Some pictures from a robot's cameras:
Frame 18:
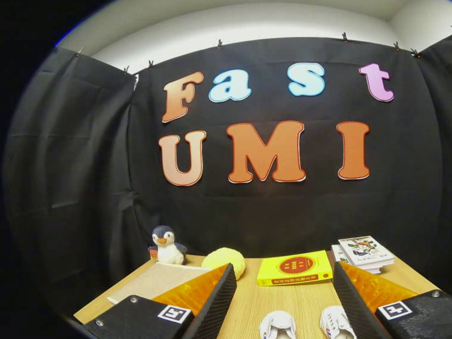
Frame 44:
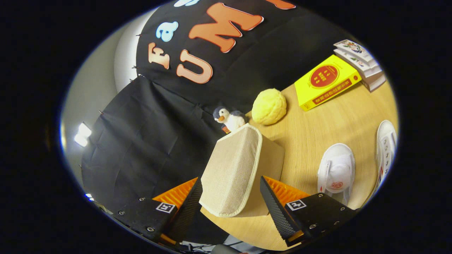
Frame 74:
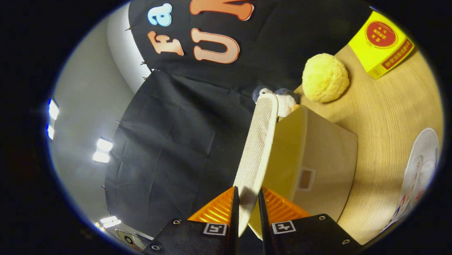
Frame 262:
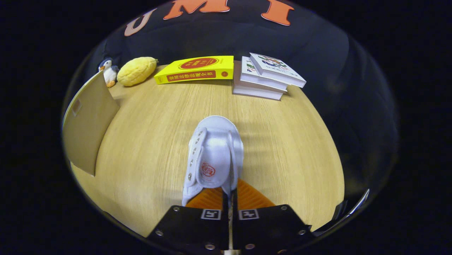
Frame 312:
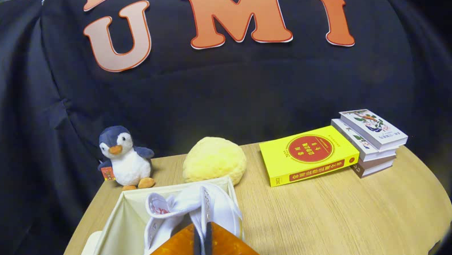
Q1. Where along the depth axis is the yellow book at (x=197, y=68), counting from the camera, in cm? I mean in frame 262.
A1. Along the camera's viewing axis, the yellow book at (x=197, y=68) is 27 centimetres out.

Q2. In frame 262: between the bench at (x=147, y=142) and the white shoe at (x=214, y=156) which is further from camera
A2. Comparing the bench at (x=147, y=142) with the white shoe at (x=214, y=156), the object at greater depth is the bench.

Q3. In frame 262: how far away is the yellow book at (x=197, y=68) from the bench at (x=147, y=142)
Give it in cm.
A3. distance from the bench at (x=147, y=142) to the yellow book at (x=197, y=68) is roughly 25 centimetres

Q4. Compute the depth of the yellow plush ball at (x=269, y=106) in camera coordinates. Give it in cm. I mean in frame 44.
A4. The scene depth at the yellow plush ball at (x=269, y=106) is 40 centimetres.

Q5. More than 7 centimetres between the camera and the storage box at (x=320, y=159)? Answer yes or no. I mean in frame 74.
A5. Yes.

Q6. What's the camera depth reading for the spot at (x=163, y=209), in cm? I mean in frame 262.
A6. The picture puts the spot at (x=163, y=209) at a depth of 12 centimetres.

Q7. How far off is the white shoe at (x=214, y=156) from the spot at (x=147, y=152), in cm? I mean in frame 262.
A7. The segment joining the spot at (x=147, y=152) and the white shoe at (x=214, y=156) has a length of 14 centimetres.

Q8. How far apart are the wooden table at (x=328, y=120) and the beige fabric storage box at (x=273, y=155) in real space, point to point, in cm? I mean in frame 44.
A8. distance from the wooden table at (x=328, y=120) to the beige fabric storage box at (x=273, y=155) is roughly 21 centimetres

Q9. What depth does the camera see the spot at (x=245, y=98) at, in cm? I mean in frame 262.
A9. Relative to the camera, the spot at (x=245, y=98) sits at a depth of 32 centimetres.

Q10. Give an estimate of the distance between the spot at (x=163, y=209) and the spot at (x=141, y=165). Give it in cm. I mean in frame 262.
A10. In the real scene, the spot at (x=163, y=209) and the spot at (x=141, y=165) are separated by 10 centimetres, point to point.

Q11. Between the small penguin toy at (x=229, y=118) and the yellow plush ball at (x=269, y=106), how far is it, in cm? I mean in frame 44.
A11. The yellow plush ball at (x=269, y=106) and the small penguin toy at (x=229, y=118) sit about 27 centimetres from each other.

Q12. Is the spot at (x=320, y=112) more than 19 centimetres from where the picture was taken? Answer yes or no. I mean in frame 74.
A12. Yes.

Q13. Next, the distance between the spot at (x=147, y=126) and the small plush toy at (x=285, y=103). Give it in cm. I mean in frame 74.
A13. The direct distance between the spot at (x=147, y=126) and the small plush toy at (x=285, y=103) works out to 103 centimetres.

